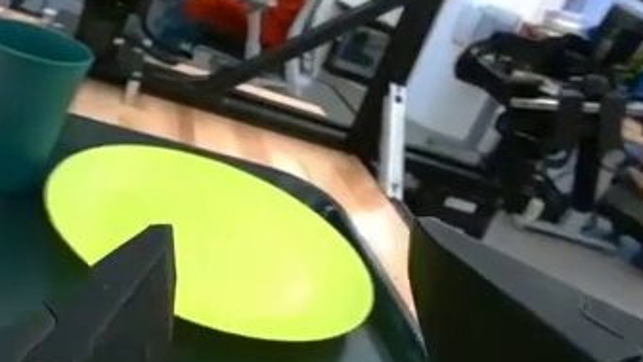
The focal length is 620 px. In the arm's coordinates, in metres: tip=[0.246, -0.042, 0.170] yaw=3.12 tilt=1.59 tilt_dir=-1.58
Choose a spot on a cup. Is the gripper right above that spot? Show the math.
Cup: pixel (27, 60)
Going straight down, the gripper lands: below the picture
Offset right in the picture ≈ -0.128 m
Offset up in the picture ≈ 0.309 m
Picture right, in the arm's axes = (cos(yaw), sin(yaw)) = (cos(3.12), sin(3.12)) = (-1.000, 0.022)
Picture up, in the arm's axes = (-sin(yaw), cos(yaw)) = (-0.022, -1.000)
Move = offset right · picture right + offset up · picture up = -0.128 · (-1.000, 0.022) + 0.309 · (-0.022, -1.000) = (0.121, -0.312) m
Target = tip + move = (0.246, -0.042) + (0.121, -0.312) = (0.367, -0.354) m
Distance to move = √(0.121² + (-0.312)²) = 0.335 m
Lined up (within 0.02 m)? 0.335 ≥ 0.02, so no
